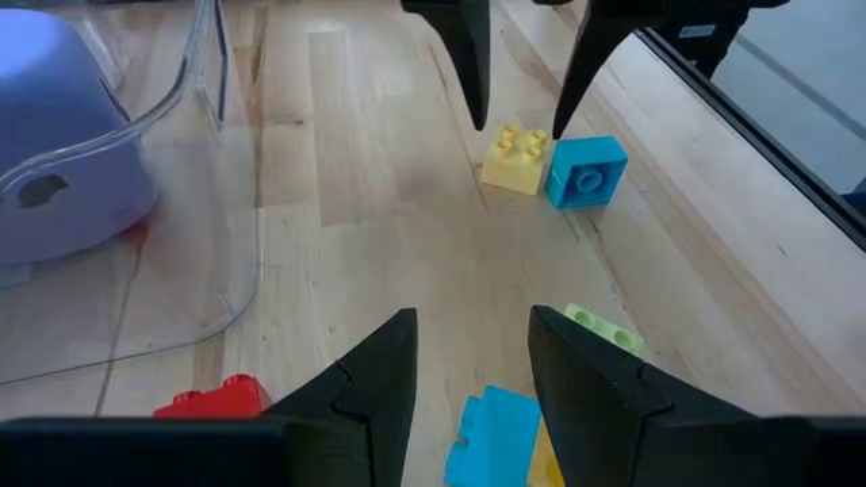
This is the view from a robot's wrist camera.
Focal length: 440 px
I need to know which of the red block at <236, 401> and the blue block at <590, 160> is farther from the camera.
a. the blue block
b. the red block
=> a
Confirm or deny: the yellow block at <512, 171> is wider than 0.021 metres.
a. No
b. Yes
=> b
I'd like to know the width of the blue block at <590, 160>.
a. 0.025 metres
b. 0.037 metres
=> b
